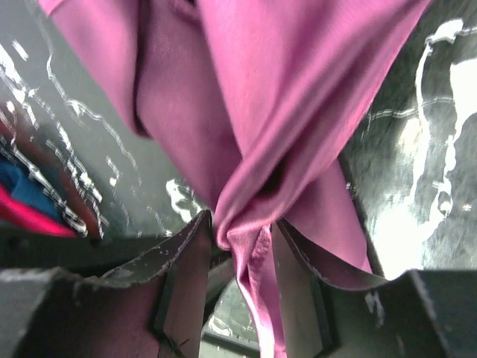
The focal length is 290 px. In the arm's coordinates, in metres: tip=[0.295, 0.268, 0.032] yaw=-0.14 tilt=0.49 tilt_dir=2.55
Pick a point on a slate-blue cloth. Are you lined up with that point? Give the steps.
Slate-blue cloth: at (25, 190)
Where the gripper would land: (238, 220)
Gap right in the picture ≈ -0.215 m
Gap up in the picture ≈ -0.057 m (as if seen from straight overhead; perspective puts the point's pixel above the landing spot)
Picture right, in the arm's axes = (cos(yaw), sin(yaw)) = (cos(-0.14), sin(-0.14)) = (0.990, -0.140)
Picture up, in the arm's axes = (-sin(yaw), cos(yaw)) = (0.140, 0.990)
Move = gap right * picture right + gap up * picture up = -0.215 * (0.990, -0.140) + (-0.057) * (0.140, 0.990) = (-0.221, -0.026) m
Goal = tip + move = (0.295, 0.268) + (-0.221, -0.026) = (0.074, 0.242) m
Length of the move = sqrt((-0.221)^2 + (-0.026)^2) = 0.223 m
Lined up (within 0.02 m)? 0.223 >= 0.02, so no
